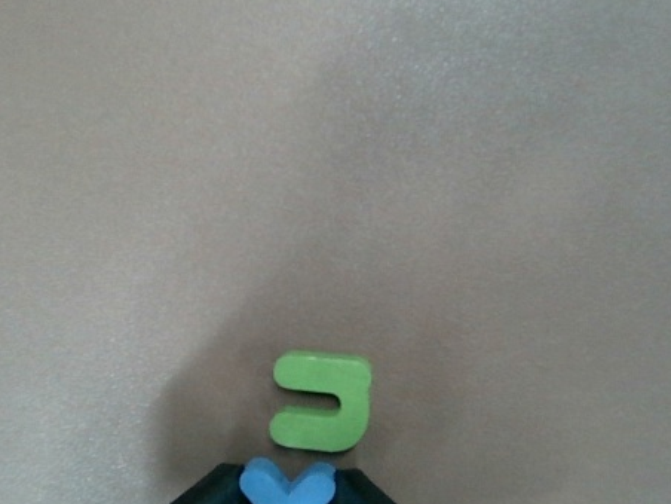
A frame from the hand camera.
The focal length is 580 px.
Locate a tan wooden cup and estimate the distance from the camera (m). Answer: tan wooden cup not visible
At what distance from the camera does pixel (533, 23) appear? (Unit: m) No need to be exact. Just the number. Answer: 0.14
Tell me the distance between the camera and the green n-shaped letter. (Unit: m) No need to be exact. Just the number. Answer: 0.14
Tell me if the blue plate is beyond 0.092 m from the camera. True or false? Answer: blue plate not visible
